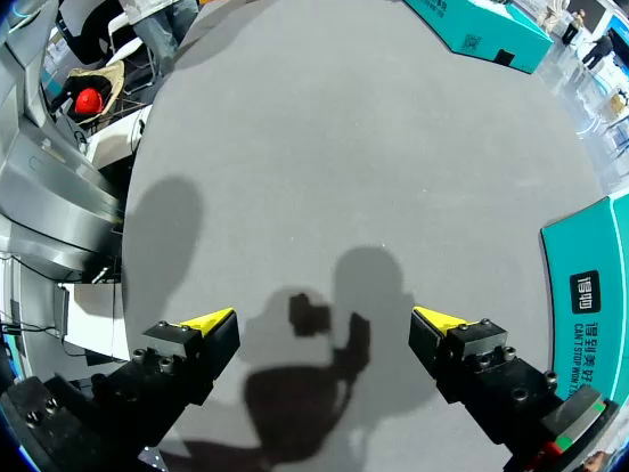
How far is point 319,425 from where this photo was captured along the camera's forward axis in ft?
0.687

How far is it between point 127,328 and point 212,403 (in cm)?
15.6

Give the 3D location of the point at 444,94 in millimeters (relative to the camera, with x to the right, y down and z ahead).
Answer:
(216, -234, 308)

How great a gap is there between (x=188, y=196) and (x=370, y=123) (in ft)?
0.858

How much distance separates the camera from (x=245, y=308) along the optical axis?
0.809 ft

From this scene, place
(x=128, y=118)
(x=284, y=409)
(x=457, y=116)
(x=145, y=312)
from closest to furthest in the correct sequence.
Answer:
(x=284, y=409) → (x=145, y=312) → (x=457, y=116) → (x=128, y=118)

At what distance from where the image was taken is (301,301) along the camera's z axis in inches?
9.69

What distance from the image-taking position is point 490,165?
0.273 meters

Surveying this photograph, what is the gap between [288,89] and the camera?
0.318 metres

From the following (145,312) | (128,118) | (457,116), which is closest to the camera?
(145,312)

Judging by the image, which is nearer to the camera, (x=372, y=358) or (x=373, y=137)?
(x=372, y=358)

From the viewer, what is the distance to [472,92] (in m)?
0.309

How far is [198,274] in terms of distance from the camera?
0.846 ft

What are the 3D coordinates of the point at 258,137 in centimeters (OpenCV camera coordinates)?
(-7.6, -13.1, 29.8)

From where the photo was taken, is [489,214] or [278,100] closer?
[489,214]

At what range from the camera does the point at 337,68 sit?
32.6 cm

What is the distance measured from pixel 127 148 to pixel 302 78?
66.7 cm

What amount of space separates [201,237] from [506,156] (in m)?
0.455

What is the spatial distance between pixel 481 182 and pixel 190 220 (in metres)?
0.386

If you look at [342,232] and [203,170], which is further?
[203,170]

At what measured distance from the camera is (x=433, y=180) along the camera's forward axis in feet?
0.889

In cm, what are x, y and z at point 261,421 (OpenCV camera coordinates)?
(-6.2, 21.3, 21.3)

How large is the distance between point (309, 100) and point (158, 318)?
359 millimetres
